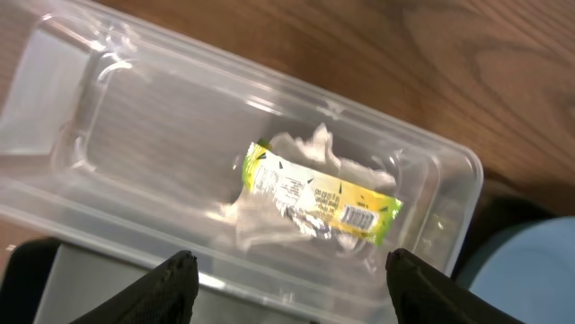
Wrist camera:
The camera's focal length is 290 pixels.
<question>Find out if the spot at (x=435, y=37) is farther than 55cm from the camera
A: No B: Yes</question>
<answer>A</answer>
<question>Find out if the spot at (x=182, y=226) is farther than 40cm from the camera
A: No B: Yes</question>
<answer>A</answer>
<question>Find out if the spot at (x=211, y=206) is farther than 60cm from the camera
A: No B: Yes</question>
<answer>A</answer>
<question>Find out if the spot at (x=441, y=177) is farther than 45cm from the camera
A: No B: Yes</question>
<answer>A</answer>
